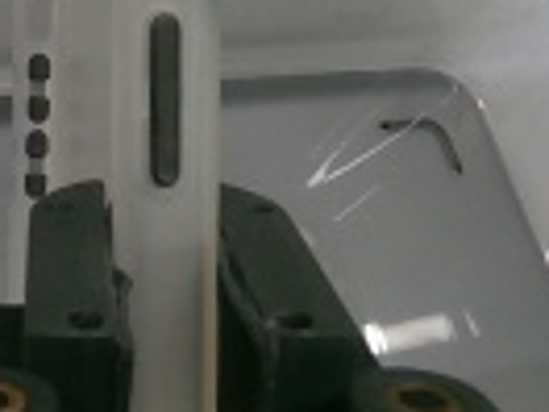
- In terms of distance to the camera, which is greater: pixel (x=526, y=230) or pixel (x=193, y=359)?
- Between pixel (x=526, y=230) and pixel (x=193, y=359), the more distant from the lens is pixel (x=526, y=230).
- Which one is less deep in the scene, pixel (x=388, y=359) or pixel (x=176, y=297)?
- Comparing how far pixel (x=388, y=359) and pixel (x=176, y=297) are from the camera, the nearer is pixel (x=176, y=297).
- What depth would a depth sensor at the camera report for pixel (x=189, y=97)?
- The camera sees pixel (x=189, y=97) at a depth of 88mm.
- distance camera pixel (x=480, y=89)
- The distance from the camera to pixel (x=480, y=89) comes out to 303mm.
